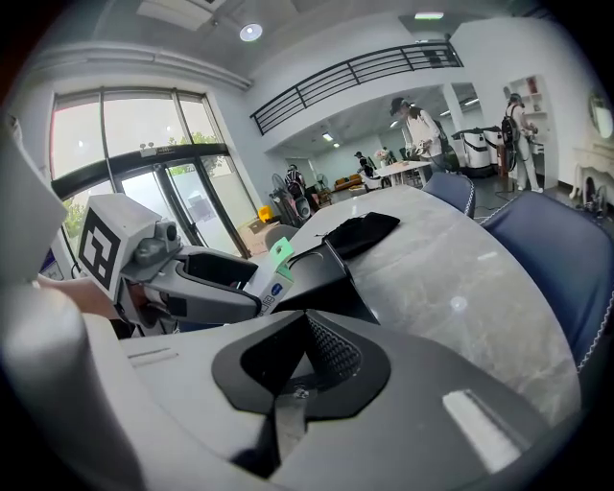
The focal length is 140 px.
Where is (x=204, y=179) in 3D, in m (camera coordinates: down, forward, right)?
(-1.229, 2.419, -2.057)

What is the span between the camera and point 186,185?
2140 mm

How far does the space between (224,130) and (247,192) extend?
166.6 centimetres

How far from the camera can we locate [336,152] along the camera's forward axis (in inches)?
197.16

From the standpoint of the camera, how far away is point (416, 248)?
0.944 feet

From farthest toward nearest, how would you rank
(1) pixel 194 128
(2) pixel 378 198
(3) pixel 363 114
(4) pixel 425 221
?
(3) pixel 363 114 → (1) pixel 194 128 → (2) pixel 378 198 → (4) pixel 425 221

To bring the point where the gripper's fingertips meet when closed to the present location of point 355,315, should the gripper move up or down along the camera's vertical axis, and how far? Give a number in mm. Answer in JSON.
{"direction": "down", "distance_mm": 56}

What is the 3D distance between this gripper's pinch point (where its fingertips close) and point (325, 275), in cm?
14.3

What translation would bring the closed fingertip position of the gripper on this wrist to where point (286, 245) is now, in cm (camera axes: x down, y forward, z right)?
(-4.9, 4.3, -1.5)

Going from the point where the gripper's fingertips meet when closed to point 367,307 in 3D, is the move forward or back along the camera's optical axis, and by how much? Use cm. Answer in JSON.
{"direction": "forward", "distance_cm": 5.8}

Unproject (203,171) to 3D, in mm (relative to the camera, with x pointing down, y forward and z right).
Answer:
(-1422, 2406, -2106)

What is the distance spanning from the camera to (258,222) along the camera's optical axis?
10.160ft

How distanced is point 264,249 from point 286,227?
6.999 feet

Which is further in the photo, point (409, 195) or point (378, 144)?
point (378, 144)

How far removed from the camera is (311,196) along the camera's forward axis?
9.223 ft

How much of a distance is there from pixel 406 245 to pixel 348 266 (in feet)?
0.50

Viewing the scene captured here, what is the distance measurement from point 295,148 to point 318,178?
4.699 ft

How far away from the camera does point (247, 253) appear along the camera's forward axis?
297.7 cm

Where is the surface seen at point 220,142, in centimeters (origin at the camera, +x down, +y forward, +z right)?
(-242.0, 282.5, -214.1)

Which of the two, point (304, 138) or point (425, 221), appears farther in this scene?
point (304, 138)

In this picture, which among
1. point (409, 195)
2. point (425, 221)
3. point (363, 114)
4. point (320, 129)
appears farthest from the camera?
point (320, 129)

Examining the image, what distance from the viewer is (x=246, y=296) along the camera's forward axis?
0.368 ft

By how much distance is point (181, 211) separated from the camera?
6.479 ft

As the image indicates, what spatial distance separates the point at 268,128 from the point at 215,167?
1965mm

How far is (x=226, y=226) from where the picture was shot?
2.74 m

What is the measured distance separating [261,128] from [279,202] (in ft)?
8.33

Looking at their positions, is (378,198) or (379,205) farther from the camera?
(378,198)
